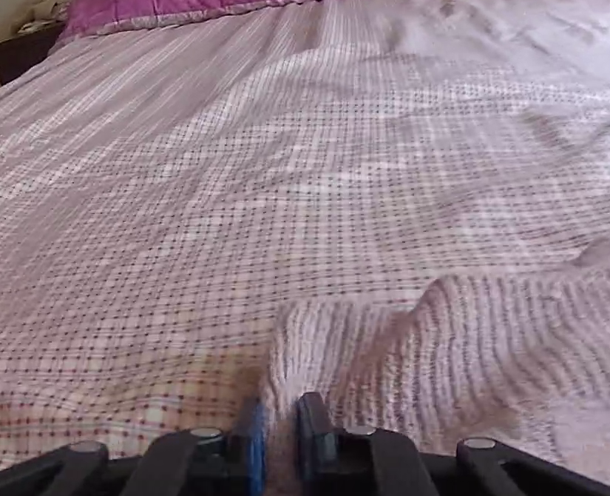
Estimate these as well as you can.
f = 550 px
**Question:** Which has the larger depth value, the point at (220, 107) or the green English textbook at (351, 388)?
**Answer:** I can't spot any green English textbook.

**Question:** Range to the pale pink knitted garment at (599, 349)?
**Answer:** 16.4 centimeters

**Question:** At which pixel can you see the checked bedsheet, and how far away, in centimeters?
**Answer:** (267, 149), 41.8 centimeters

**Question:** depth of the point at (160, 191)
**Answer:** 38.8 centimeters

